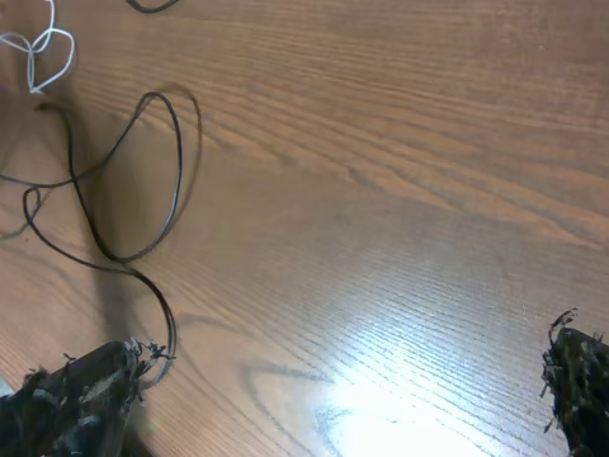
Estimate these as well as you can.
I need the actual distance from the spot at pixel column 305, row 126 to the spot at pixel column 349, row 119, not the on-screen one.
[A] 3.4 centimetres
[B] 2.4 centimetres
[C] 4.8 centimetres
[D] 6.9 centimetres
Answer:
[C] 4.8 centimetres
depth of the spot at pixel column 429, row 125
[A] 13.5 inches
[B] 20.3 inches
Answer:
[A] 13.5 inches
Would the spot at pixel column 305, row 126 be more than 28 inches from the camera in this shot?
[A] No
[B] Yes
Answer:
[A] No
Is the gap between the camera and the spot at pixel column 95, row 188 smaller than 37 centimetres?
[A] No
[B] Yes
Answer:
[A] No
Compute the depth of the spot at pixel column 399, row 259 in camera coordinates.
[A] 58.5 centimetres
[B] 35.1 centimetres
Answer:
[B] 35.1 centimetres
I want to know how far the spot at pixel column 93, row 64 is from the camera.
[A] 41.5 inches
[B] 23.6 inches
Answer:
[B] 23.6 inches
